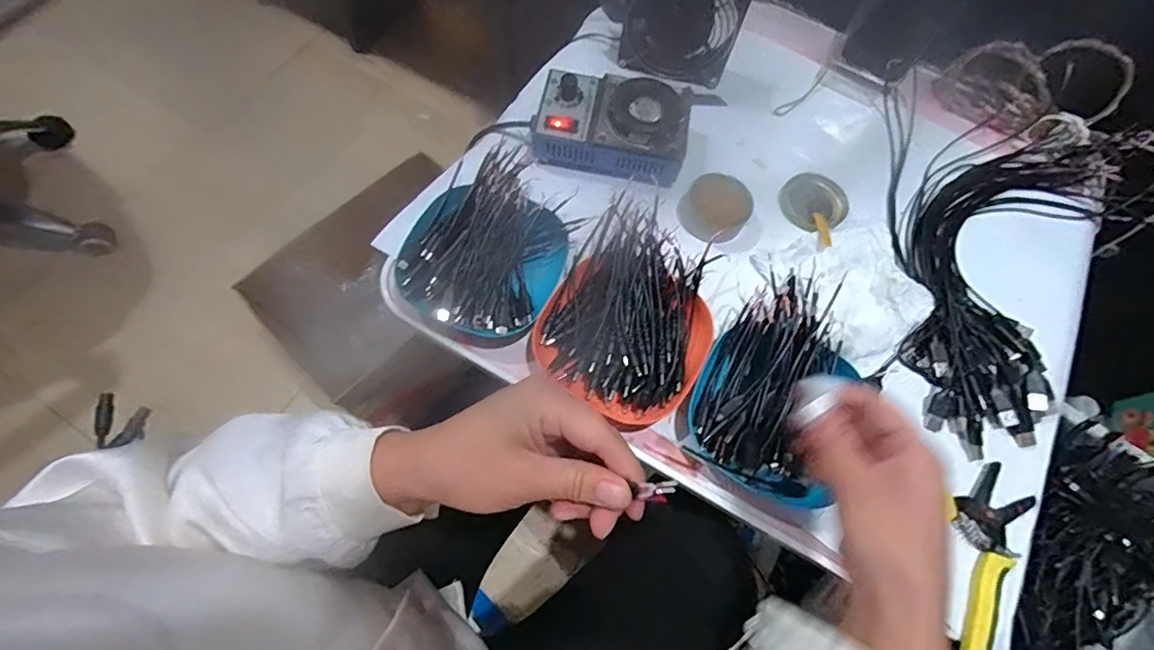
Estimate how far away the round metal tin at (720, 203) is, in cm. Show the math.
Opposite edges: (677, 207), (753, 207)
True size ≈ 7.7 cm
Size in the image = 753 - 677 = 76 px
Focal length ≈ 510 px
Depth = focal length × true size / size in the image = 510 × 7.7 / 76 = 51.7 cm
